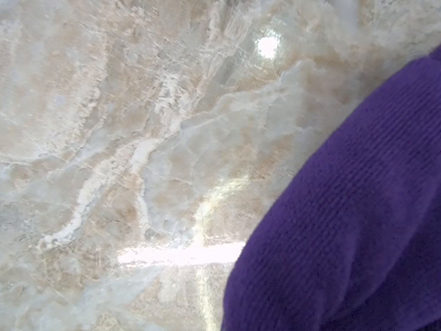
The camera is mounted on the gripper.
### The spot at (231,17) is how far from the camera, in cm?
~14.0 centimetres

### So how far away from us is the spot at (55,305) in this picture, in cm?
~20.5 centimetres

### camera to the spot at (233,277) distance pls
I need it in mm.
~81 millimetres

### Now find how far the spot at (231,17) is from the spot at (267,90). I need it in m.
~0.033 metres

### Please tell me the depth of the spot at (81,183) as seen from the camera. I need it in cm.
~18.1 centimetres

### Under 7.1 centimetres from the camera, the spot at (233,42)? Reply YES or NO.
NO

